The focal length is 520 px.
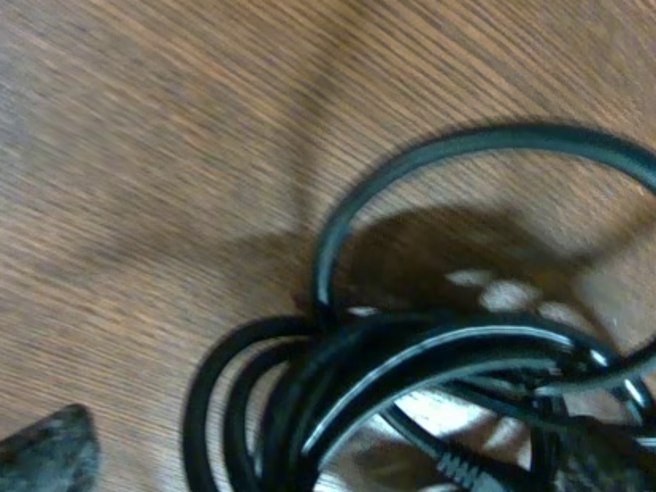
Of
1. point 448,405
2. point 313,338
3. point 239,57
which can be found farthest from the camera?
point 448,405

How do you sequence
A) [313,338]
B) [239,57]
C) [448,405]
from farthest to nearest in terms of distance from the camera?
[448,405]
[313,338]
[239,57]

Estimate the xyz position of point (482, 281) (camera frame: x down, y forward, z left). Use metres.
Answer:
(0.010, 0.146, -0.044)

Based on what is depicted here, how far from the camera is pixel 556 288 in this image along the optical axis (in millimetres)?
150

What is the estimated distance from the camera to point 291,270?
139 mm

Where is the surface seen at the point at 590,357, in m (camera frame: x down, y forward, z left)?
(0.029, 0.132, -0.069)

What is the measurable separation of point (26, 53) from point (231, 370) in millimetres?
93

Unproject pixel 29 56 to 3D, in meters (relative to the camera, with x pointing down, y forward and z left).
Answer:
(-0.041, 0.113, 0.065)

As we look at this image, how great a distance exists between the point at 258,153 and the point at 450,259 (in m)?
0.06

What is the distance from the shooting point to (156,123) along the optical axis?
12.1 cm

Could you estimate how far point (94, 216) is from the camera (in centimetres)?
12.8

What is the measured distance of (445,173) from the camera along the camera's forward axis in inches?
5.24

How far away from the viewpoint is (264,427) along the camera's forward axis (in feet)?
0.42

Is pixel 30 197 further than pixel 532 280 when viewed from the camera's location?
No

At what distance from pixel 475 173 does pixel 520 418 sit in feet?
0.23

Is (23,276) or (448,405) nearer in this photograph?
(23,276)

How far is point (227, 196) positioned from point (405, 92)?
0.165ft

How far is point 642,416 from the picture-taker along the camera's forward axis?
14.3 cm

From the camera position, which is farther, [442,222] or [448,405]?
[448,405]

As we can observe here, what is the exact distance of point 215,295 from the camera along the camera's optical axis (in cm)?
13.9

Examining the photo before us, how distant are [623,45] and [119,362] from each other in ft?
0.51

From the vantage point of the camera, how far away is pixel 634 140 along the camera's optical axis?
13.5cm

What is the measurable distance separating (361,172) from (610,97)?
67mm
